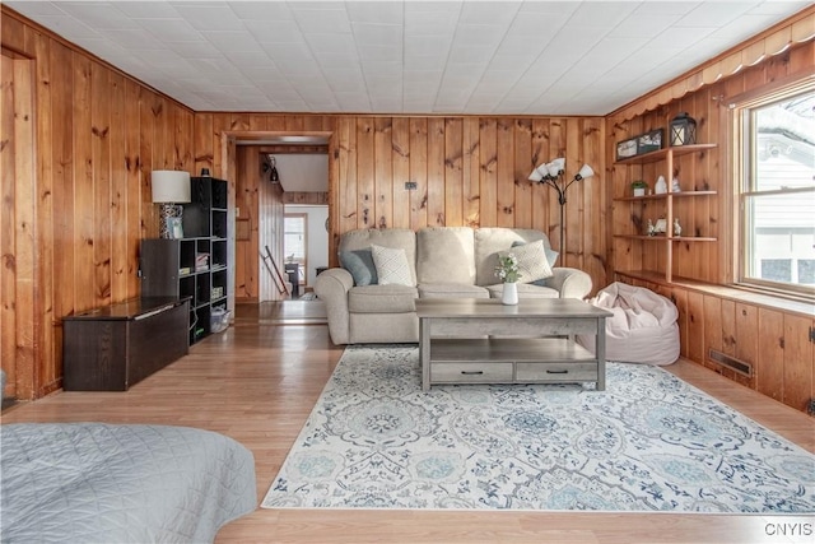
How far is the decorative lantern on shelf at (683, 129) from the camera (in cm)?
430.1
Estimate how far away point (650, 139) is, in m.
4.727
